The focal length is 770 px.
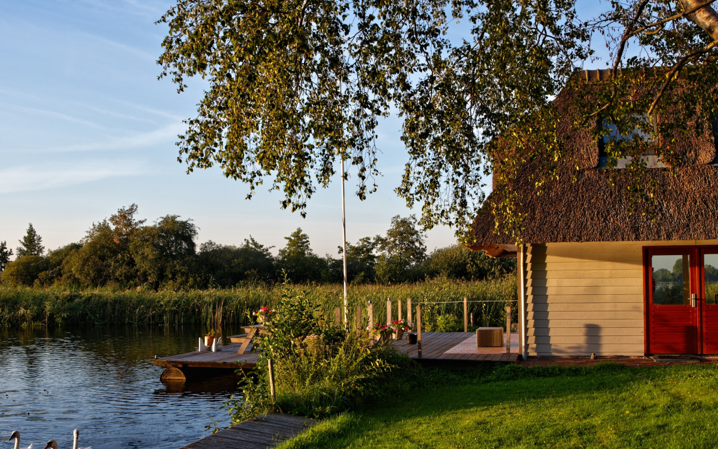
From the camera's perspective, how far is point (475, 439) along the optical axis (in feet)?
29.0

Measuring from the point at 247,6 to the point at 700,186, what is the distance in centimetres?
1072

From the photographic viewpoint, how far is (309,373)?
493 inches

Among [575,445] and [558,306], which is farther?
[558,306]

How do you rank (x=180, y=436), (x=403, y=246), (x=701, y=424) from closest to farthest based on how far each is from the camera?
(x=701, y=424), (x=180, y=436), (x=403, y=246)

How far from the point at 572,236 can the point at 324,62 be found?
824 cm

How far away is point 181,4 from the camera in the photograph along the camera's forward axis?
23.7ft

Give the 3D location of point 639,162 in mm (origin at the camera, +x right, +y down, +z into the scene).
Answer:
(3225, -701, 9172)

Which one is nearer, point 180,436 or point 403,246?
point 180,436

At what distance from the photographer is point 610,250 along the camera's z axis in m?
15.4

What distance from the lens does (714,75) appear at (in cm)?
890

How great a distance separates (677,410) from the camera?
33.1ft

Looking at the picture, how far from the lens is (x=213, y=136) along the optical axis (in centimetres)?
745

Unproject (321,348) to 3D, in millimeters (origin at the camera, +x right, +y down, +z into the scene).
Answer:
(-665, 2138, 13130)

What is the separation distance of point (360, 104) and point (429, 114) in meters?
0.79

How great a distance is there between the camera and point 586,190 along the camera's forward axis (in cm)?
1521

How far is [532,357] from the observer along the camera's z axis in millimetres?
15542

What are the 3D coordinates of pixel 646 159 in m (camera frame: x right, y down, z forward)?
(5.29, -1.19, 14.73)

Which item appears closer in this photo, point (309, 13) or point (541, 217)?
point (309, 13)

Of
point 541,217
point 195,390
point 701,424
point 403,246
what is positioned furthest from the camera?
point 403,246

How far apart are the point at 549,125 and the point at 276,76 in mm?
3041

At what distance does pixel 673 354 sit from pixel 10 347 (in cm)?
2218

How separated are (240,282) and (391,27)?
3894 centimetres
